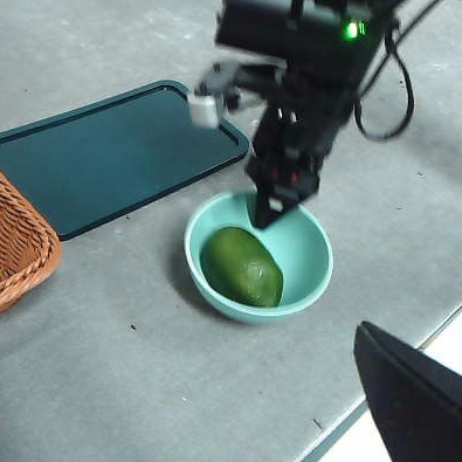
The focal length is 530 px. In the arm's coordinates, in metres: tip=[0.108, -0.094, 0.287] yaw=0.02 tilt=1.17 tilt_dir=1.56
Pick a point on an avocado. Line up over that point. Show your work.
Avocado: at (242, 264)
Going straight down, the gripper lands: below the picture
Gap right in the picture ≈ 0.075 m
Gap up in the picture ≈ 0.219 m
Picture right, in the arm's axes = (cos(yaw), sin(yaw)) = (cos(0.02), sin(0.02)) = (1.000, 0.020)
Picture up, in the arm's axes = (-sin(yaw), cos(yaw)) = (-0.020, 1.000)
Move = gap right × picture right + gap up × picture up = 0.075 × (1.000, 0.020) + 0.219 × (-0.020, 1.000) = (0.071, 0.221) m
Target = tip + move = (0.108, -0.094) + (0.071, 0.221) = (0.179, 0.127) m
Distance to move = √(0.071² + 0.221²) = 0.232 m
Already lined up (within 0.02 m)? 0.232 ≥ 0.02, so no
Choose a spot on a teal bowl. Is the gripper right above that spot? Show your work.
Teal bowl: at (312, 246)
Going straight down, the gripper lands: below the picture
Gap right in the picture ≈ 0.138 m
Gap up in the picture ≈ 0.242 m
Picture right, in the arm's axes = (cos(yaw), sin(yaw)) = (cos(0.02), sin(0.02)) = (1.000, 0.020)
Picture up, in the arm's axes = (-sin(yaw), cos(yaw)) = (-0.020, 1.000)
Move = gap right × picture right + gap up × picture up = 0.138 × (1.000, 0.020) + 0.242 × (-0.020, 1.000) = (0.133, 0.245) m
Target = tip + move = (0.108, -0.094) + (0.133, 0.245) = (0.241, 0.151) m
Distance to move = √(0.133² + 0.245²) = 0.279 m
Lined up (within 0.02 m)? 0.279 ≥ 0.02, so no
